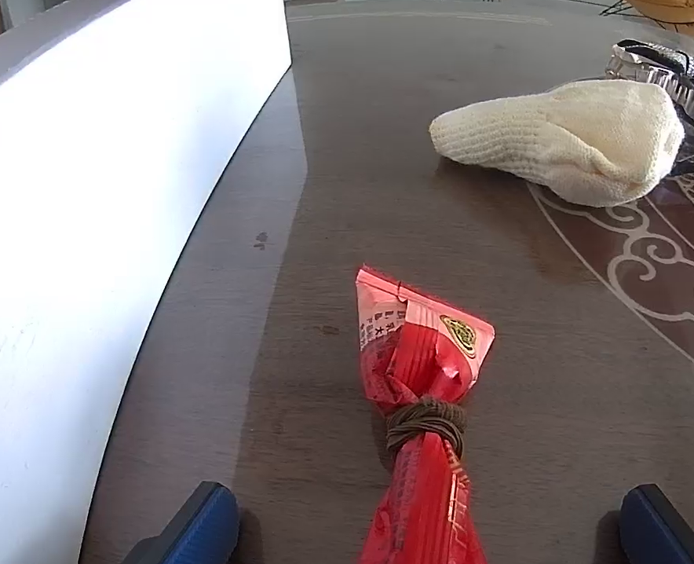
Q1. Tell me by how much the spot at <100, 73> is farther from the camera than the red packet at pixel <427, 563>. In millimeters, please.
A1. Around 51 millimetres deeper.

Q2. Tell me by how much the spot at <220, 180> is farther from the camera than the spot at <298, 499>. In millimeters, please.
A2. Around 113 millimetres deeper.

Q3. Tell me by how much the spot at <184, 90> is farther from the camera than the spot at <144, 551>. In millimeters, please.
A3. Around 103 millimetres deeper.

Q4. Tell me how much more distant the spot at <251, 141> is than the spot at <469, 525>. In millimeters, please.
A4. That's about 171 millimetres.

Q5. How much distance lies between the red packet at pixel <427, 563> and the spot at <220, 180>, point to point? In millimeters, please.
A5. That's roughly 199 millimetres.

